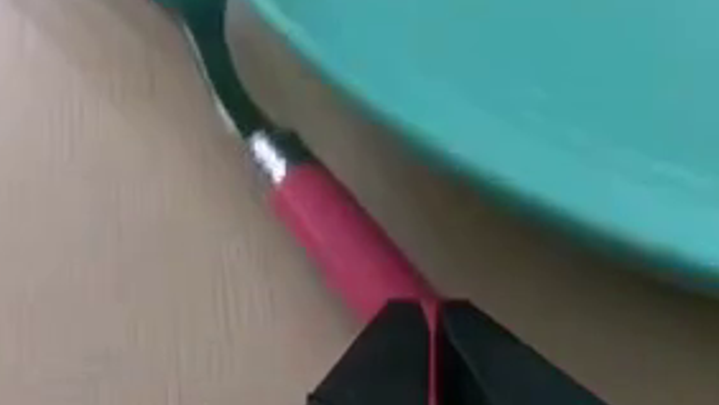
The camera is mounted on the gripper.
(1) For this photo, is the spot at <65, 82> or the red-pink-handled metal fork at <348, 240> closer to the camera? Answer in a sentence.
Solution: The nearer one is the red-pink-handled metal fork at <348, 240>.
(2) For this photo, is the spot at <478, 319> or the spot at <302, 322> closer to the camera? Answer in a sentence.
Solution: The nearer one is the spot at <478, 319>.
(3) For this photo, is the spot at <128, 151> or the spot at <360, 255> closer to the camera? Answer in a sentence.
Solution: The nearer one is the spot at <360, 255>.
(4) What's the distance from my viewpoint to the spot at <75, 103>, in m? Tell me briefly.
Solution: Close to 0.164 m.
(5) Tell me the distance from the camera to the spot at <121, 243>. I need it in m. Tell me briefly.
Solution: Somewhere near 0.149 m.
